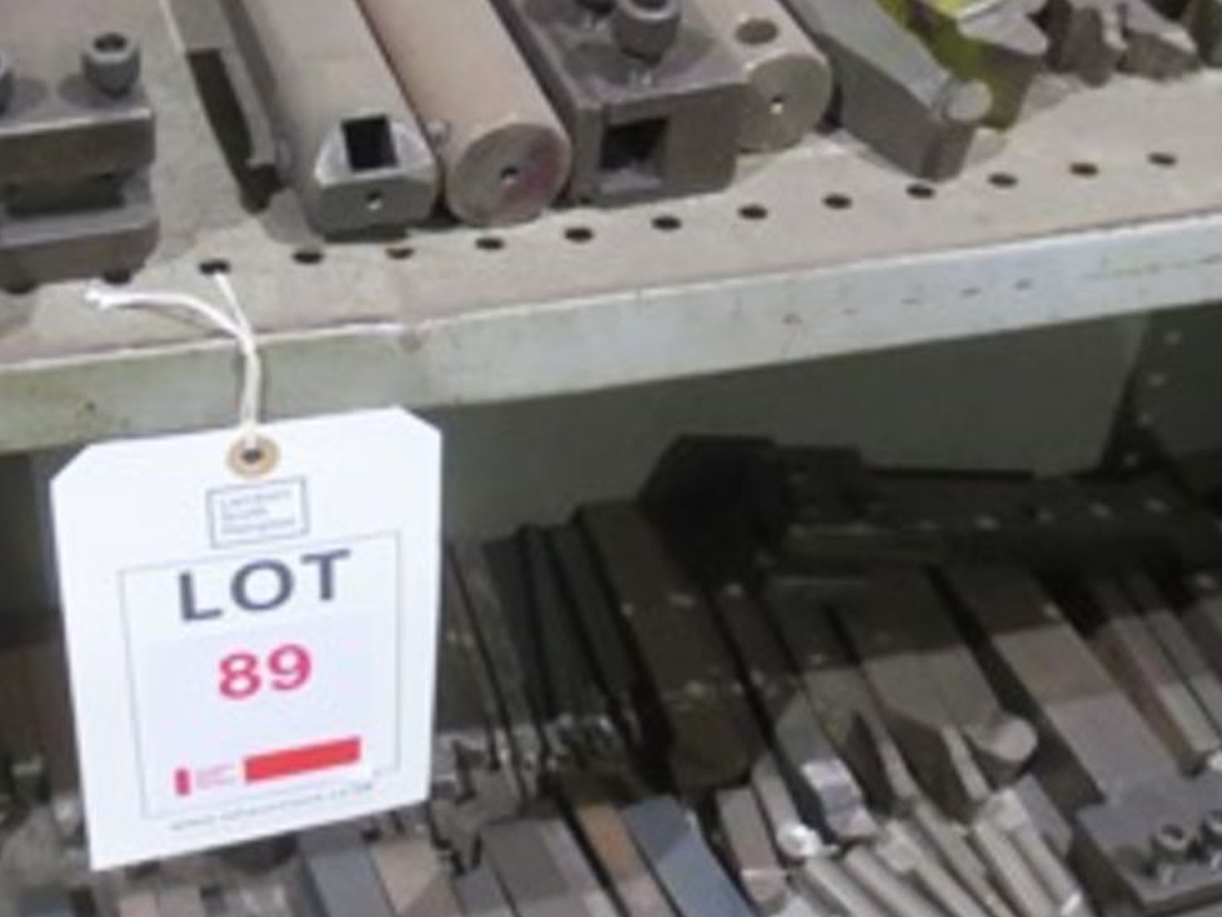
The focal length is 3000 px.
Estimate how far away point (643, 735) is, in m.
1.24
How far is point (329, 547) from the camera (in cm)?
87.8
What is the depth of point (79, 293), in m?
0.84
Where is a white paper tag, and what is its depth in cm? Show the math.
Location: (251, 628)
Edges: (164, 856), (324, 420)
Apparent span = sqrt((324 - 164)^2 + (856 - 420)^2) = 464 px
Actual span: about 13.7 cm
Distance = focal length * actual span / apparent span = 3000 * 13.7 / 464 = 88.6 cm
